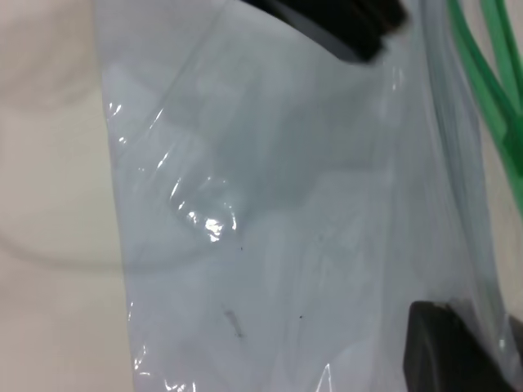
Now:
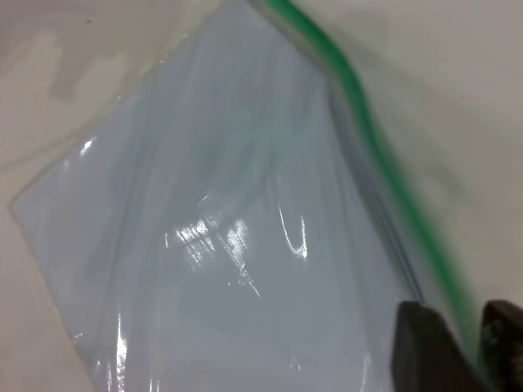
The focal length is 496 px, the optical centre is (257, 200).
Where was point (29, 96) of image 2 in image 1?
[23, 21]
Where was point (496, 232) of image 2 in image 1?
out of view
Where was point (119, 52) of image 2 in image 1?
out of view
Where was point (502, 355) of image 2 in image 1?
on the gripper
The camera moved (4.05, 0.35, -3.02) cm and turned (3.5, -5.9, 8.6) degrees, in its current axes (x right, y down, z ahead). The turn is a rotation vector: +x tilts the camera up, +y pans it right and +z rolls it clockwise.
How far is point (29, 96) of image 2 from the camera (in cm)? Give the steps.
Same point in image 1: (23, 21)
Lens distortion: small
With the camera's turn undone = (23, 21) rotated by (-3.5, 5.9, -8.6) degrees = (66, 92)
Disparity in x = 66 - 29 = 37 px
Pixels from centre = 66 - 257 = -191 px
Depth = (focal length × move right - pixels from centre × move ahead) / disparity = (496 × 4.05 - (-191) × (-3.02)) / 37 = (2008.8 - 576.82) / 37 = 1431.98 / 37 = 38.7 cm
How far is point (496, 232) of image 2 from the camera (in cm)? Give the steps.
Same point in image 1: out of view, so can't triangulate
Depth ≈ 23.1 cm
